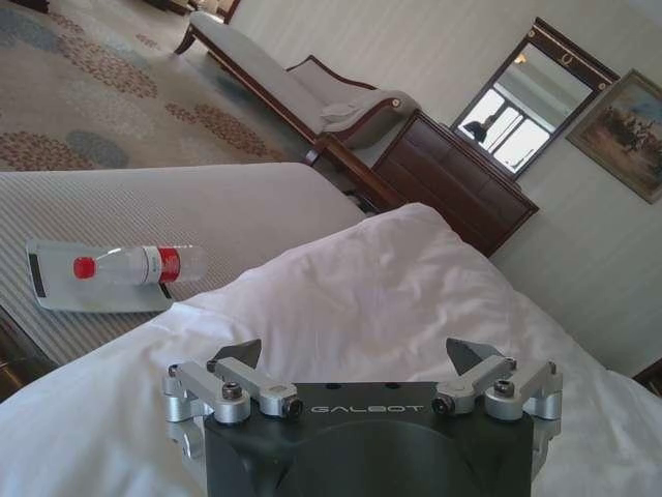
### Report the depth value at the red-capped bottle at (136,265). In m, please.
0.63

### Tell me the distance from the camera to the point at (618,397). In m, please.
1.28

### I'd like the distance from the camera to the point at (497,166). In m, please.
3.33

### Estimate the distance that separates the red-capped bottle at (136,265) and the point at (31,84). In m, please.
1.67

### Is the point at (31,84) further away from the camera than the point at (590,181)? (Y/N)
N

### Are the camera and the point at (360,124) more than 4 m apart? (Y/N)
N

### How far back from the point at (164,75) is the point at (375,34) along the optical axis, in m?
0.66

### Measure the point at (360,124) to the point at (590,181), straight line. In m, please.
1.85

